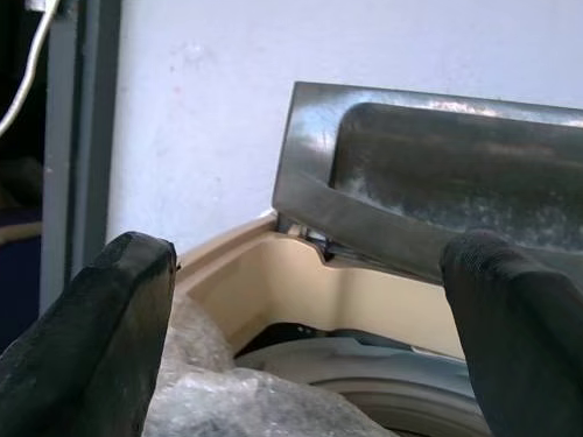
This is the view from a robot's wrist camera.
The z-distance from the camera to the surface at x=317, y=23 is 63 cm.
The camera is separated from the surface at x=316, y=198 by 47 cm.
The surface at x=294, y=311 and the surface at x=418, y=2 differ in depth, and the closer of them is the surface at x=294, y=311.
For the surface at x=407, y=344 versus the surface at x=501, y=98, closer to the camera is the surface at x=407, y=344.
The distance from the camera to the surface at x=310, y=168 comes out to 48 cm.
